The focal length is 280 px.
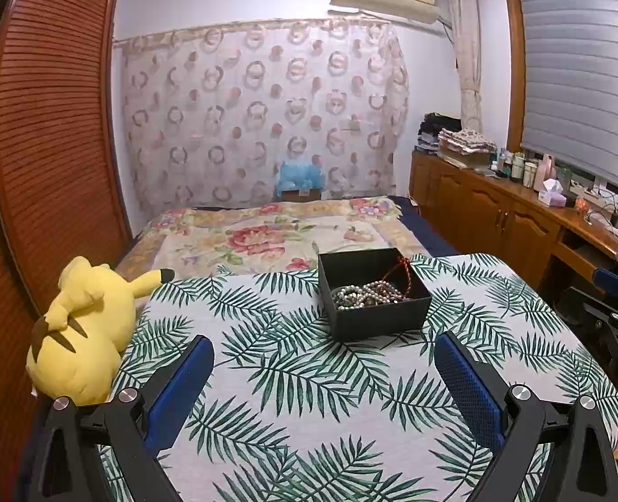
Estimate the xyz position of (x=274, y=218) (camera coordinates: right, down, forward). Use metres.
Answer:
(-0.177, -0.166, 1.408)

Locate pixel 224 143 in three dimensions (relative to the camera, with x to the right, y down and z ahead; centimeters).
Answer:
(-65.7, -82.4, 194.9)

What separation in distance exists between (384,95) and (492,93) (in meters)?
0.889

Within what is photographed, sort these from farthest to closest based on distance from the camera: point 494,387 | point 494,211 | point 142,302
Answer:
point 494,211, point 142,302, point 494,387

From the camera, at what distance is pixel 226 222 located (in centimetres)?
139.4

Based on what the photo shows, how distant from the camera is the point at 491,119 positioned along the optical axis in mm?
1624

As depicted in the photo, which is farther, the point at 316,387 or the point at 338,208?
the point at 338,208

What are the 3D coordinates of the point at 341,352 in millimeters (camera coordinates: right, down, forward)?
(39, 124, 322)

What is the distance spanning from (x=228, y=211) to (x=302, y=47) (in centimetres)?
139.6

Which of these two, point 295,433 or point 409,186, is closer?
point 295,433

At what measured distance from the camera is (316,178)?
6.955 feet

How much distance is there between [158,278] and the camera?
71.8 cm

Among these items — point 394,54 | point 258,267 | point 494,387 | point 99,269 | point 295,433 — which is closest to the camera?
point 494,387

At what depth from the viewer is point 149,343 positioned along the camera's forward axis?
1.070 feet

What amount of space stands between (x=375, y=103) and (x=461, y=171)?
88.3cm

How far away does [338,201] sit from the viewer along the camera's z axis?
1570mm

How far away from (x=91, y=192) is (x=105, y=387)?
0.848 meters

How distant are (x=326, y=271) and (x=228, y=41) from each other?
2.084 meters

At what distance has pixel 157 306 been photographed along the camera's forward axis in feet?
1.292

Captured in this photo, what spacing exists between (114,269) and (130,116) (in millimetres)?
1551

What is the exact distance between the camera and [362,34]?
166.0cm

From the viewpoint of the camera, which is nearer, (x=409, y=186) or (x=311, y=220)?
(x=311, y=220)

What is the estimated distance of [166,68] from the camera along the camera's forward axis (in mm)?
1570
